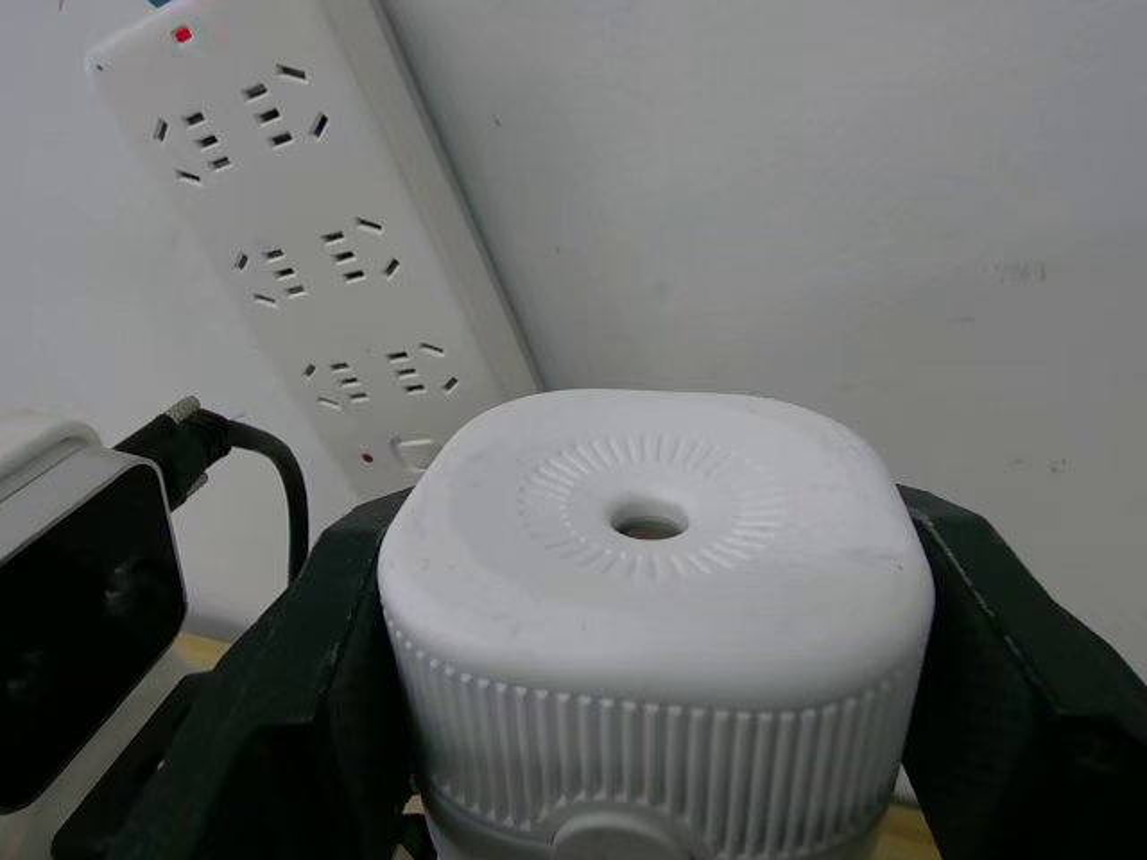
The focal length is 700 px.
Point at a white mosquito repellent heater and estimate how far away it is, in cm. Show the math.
Location: (658, 599)
Opposite edges: (388, 625), (929, 625)
Size in pixels = 929 - 388 = 541 px
Actual size ≈ 5.0 cm
Depth = focal length · actual size / size in pixels = 700 · 5.0 / 541 = 6.5 cm
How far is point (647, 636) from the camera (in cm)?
5.8
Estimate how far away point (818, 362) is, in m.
0.191
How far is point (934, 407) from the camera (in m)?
0.186
